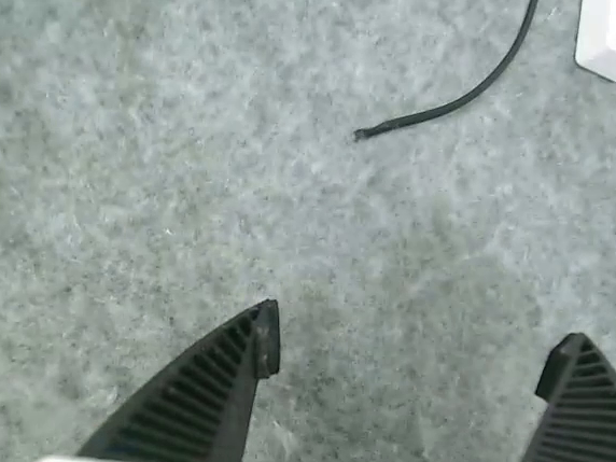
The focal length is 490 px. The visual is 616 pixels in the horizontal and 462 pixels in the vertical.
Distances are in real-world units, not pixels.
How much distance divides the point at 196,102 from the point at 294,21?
0.047 meters

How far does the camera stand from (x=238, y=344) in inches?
4.44

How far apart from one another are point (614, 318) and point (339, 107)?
149 mm

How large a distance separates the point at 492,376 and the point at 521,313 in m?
0.027

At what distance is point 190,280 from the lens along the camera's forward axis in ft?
0.506

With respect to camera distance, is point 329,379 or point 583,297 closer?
point 329,379

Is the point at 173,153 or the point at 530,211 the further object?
the point at 530,211

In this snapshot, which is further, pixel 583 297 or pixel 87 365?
pixel 583 297

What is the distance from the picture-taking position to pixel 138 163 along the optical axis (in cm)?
15.7

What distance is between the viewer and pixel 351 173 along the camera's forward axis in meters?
0.173

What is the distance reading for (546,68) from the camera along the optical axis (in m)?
0.210

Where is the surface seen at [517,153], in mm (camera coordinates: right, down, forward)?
(85, -31, 200)

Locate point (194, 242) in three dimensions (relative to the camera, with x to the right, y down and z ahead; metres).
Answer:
(-0.036, 0.004, 0.156)

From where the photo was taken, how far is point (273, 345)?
0.394 ft

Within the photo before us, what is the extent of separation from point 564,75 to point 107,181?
0.626 ft

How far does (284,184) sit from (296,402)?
0.072m

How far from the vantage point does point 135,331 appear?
0.501 ft

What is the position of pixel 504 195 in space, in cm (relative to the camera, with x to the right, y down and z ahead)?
(7.8, -1.4, 19.5)

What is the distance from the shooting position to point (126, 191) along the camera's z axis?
156 millimetres

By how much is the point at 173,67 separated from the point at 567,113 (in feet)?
0.535

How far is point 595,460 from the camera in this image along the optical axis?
8.2 centimetres
